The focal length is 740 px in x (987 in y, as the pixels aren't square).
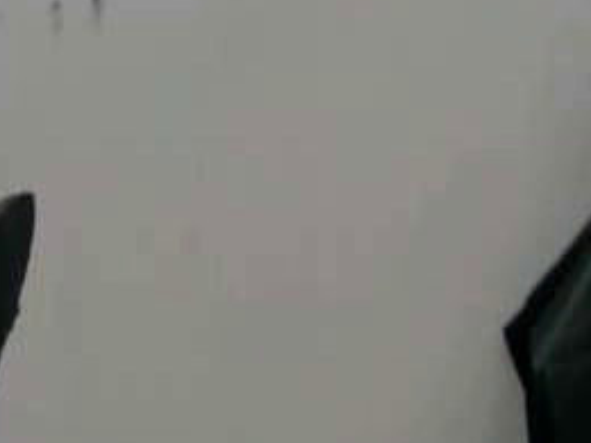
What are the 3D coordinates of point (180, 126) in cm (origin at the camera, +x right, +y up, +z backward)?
(-8.8, 5.4, -55.7)

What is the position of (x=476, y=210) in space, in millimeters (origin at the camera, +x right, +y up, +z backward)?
(134, 6, -560)

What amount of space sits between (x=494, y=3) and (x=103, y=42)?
296 mm

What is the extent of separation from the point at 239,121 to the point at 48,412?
0.726ft

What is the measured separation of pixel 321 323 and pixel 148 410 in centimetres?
14.0

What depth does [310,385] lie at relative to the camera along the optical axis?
0.557 m

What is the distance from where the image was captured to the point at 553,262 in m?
0.561

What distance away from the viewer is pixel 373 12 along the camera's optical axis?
1.838 ft

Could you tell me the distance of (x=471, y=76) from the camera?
1.840 ft

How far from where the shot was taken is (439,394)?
1.831 ft

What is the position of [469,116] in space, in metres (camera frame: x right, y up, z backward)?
(0.129, 0.058, -0.561)

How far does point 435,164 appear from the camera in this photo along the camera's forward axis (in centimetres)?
56.0

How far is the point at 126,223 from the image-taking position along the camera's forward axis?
0.556 metres

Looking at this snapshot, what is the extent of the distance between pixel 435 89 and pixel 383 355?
155mm

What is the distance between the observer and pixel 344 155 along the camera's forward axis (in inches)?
22.01

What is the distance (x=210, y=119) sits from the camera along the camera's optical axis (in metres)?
0.558

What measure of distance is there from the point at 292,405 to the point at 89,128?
220mm

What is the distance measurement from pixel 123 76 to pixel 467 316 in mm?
293
